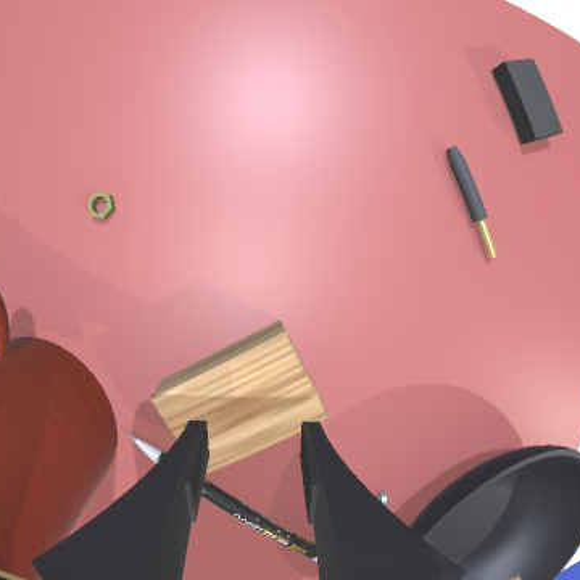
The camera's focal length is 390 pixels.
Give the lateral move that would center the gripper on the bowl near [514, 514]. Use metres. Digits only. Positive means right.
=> +0.147
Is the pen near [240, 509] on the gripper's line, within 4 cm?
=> No
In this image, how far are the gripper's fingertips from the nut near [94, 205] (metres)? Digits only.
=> 0.106
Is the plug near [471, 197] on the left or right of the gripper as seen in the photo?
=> right
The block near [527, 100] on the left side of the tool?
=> No
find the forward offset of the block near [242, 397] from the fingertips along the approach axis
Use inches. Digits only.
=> 0.8
